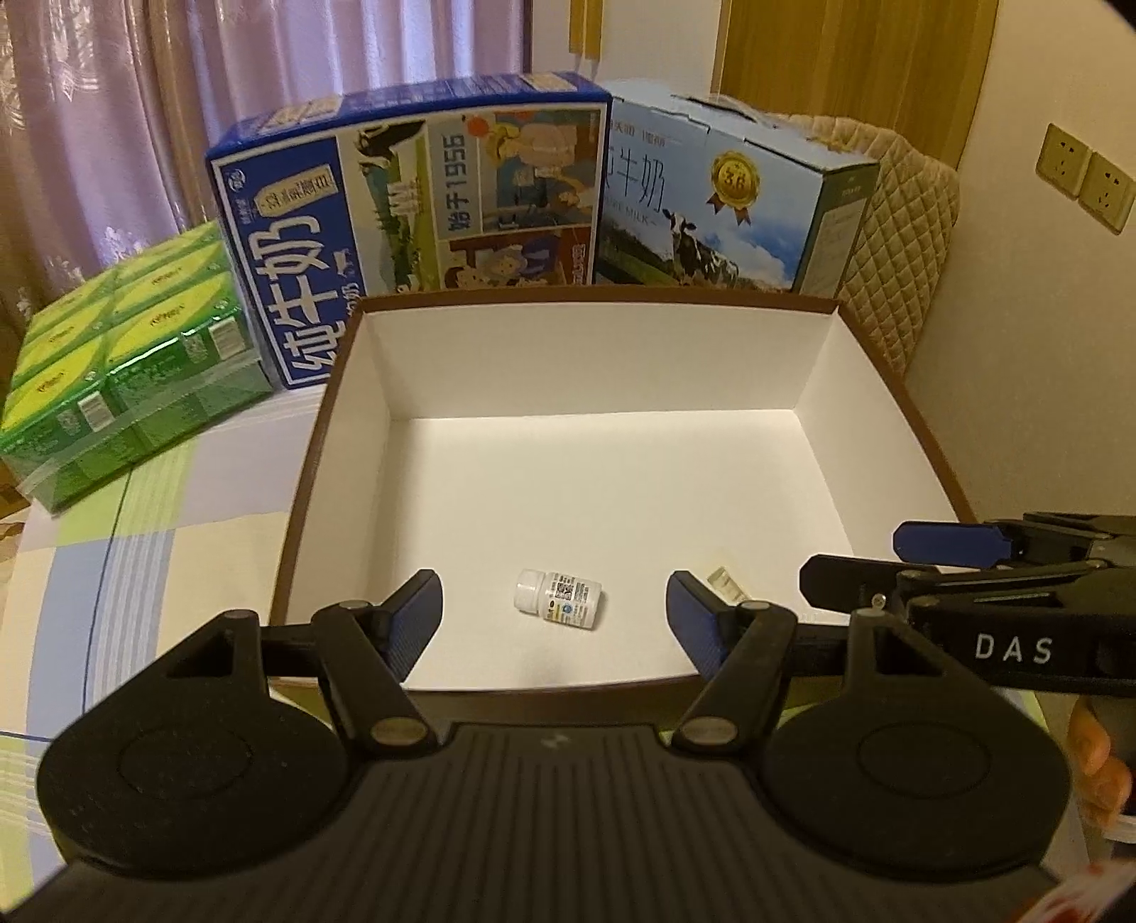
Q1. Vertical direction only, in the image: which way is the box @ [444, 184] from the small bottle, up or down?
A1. up

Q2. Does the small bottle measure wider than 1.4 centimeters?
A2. yes

